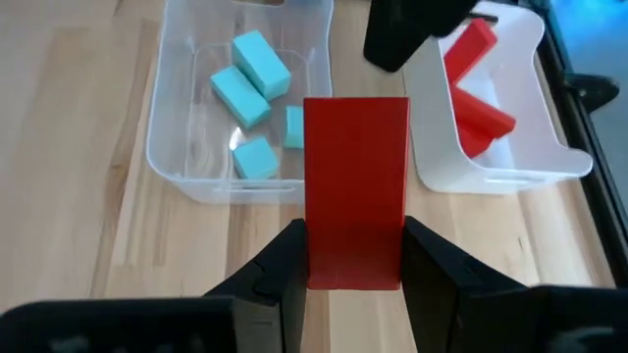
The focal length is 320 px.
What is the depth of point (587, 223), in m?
0.367
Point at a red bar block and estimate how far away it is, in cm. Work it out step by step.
Position in the image: (355, 191)
Edge pixels: (356, 98), (356, 289)
Span in pixels = 289 − 98 = 191 px
Actual span ≈ 5.8 cm
Depth = focal length × actual span ÷ span in pixels = 320 × 5.8 ÷ 191 = 9.7 cm
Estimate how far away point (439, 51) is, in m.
0.297
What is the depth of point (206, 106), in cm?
31.4
